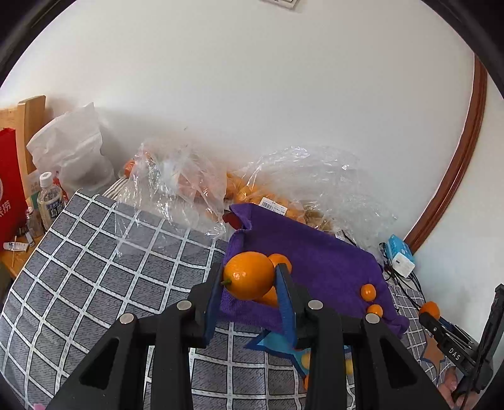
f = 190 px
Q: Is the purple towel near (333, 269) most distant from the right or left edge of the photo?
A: left
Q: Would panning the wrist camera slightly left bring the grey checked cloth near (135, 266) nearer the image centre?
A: yes
